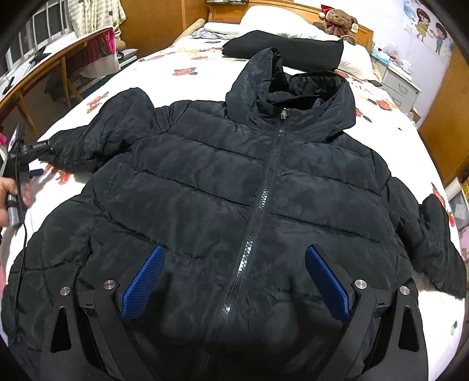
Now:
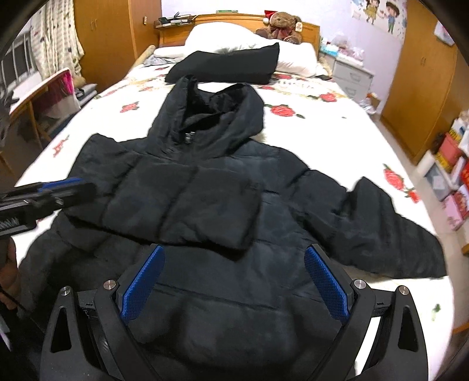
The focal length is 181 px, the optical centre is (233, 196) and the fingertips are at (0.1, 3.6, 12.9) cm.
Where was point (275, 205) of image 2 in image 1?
[379, 207]
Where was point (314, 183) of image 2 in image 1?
[400, 190]
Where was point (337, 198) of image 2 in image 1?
[416, 208]
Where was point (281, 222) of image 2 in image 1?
[385, 224]
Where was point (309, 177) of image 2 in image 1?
[394, 183]
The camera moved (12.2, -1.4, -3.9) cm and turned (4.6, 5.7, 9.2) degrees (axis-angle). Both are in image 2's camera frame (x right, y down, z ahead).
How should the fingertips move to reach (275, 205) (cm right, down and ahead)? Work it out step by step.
In image 1: (379, 207)
Lens distortion: too large to triangulate
Estimated depth: about 24.4 cm
Right of the camera = (x - centre x) * depth / focal length = (275 - 233) * 24.4 / 181 = 5.7 cm
Down from the camera = (y - centre y) * depth / focal length = (205 - 196) * 24.4 / 181 = 1.2 cm
From the fingertips = (right, down, depth) - fingertips = (5.7, 1.2, 24.4) - (0.1, 3.6, 12.9) = (5.6, -2.4, 11.5) cm
Between the fingers? no
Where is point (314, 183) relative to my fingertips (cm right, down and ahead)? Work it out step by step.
In image 1: (400, 190)
Lens distortion: too large to triangulate
Estimated depth: about 27.1 cm
Right of the camera: about 13.2 cm
Down from the camera: about -2.2 cm
From the fingertips = (right, down, depth) - fingertips = (13.2, -2.2, 27.1) - (0.1, 3.6, 12.9) = (13.1, -5.8, 14.2) cm
Between the fingers? no
